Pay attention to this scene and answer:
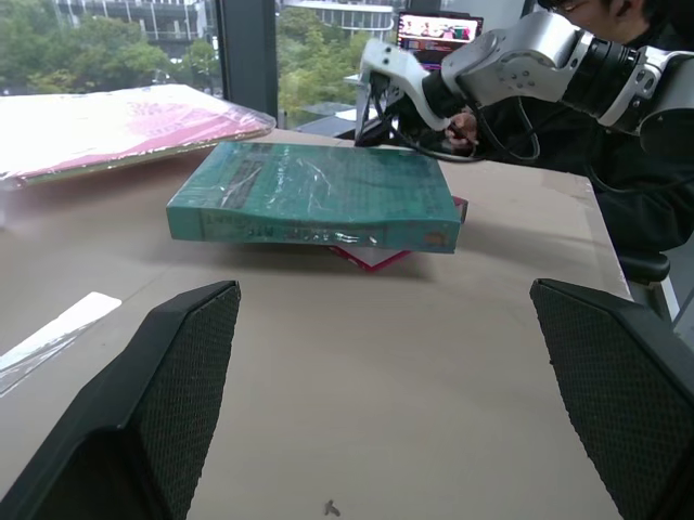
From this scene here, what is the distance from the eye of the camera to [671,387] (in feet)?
0.205

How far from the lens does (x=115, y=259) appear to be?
34.5cm

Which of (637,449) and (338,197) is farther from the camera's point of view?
(338,197)

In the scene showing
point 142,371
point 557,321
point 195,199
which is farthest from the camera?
point 195,199

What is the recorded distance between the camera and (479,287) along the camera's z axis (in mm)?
333

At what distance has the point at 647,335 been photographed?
2.68 inches

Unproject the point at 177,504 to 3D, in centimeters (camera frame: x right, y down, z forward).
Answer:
(-2.6, 3.8, 6.5)

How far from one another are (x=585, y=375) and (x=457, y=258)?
11.30 inches

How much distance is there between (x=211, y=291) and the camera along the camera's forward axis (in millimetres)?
87

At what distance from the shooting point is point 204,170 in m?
0.380

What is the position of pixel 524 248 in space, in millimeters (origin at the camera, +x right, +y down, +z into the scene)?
(161, -12, 390)

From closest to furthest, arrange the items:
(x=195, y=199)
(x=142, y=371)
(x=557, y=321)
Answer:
(x=142, y=371), (x=557, y=321), (x=195, y=199)

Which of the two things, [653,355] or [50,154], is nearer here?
[653,355]

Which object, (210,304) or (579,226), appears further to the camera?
(579,226)

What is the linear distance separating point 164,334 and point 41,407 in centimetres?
21.0

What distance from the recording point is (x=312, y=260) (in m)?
0.353

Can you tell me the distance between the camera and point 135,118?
20.99 inches

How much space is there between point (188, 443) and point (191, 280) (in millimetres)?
270

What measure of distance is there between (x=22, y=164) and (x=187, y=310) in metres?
0.435

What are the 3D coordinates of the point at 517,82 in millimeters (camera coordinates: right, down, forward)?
(142, -151, 355)

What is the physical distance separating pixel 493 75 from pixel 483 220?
132 millimetres

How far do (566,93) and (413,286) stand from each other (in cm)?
20.1

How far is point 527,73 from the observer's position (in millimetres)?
344
